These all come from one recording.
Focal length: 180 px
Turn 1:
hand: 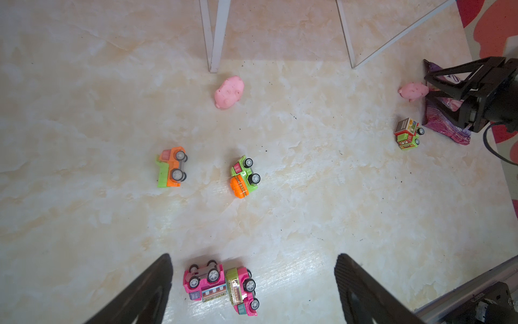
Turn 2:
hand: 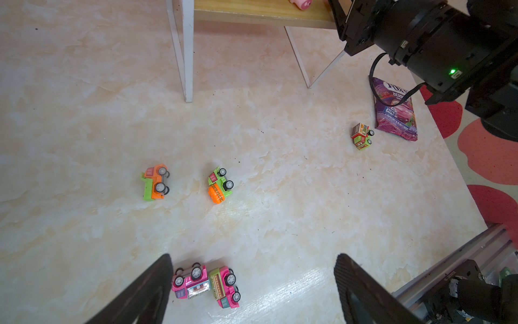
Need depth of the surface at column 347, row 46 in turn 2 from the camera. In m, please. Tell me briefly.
Estimated at 0.240 m.

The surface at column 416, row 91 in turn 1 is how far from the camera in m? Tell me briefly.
0.377 m from the camera.

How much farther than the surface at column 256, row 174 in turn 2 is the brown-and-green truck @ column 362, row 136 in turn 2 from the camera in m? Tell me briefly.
It's 0.079 m farther away.

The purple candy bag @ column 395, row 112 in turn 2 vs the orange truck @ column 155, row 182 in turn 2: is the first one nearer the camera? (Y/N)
N

